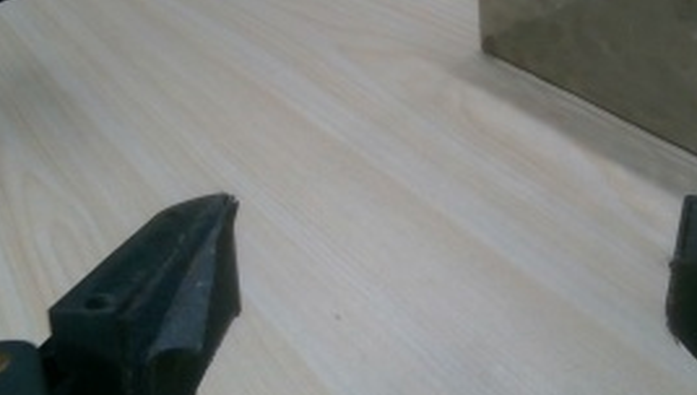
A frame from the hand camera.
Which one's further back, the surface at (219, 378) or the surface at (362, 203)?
surface at (362, 203)

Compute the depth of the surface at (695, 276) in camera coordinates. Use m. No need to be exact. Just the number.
0.09

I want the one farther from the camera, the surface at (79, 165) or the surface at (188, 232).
surface at (79, 165)

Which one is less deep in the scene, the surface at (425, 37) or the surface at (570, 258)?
surface at (570, 258)

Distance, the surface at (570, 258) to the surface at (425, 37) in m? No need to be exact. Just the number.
0.17

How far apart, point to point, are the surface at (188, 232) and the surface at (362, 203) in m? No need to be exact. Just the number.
0.16

